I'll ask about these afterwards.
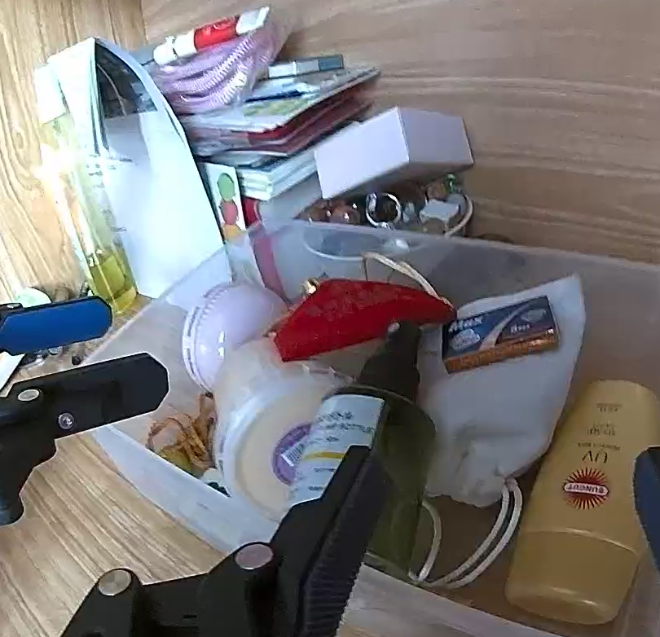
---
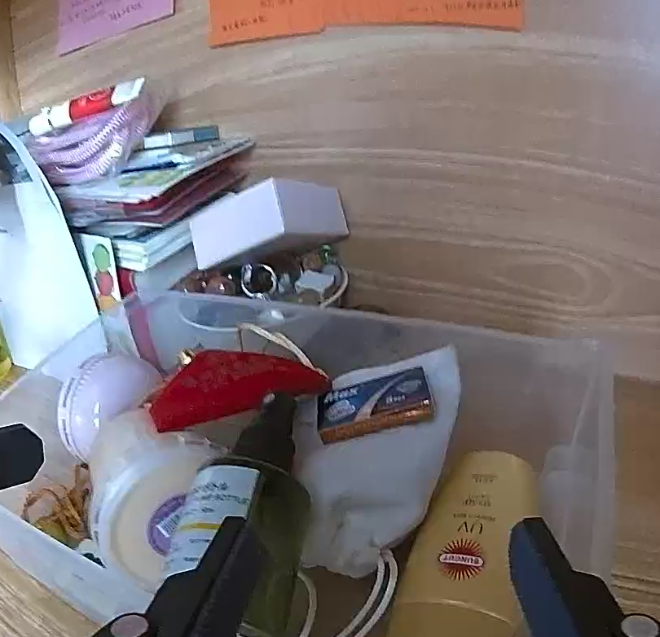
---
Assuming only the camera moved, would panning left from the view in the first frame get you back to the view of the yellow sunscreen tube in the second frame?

no

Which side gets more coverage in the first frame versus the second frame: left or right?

left

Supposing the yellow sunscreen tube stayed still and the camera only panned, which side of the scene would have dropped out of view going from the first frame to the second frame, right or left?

left

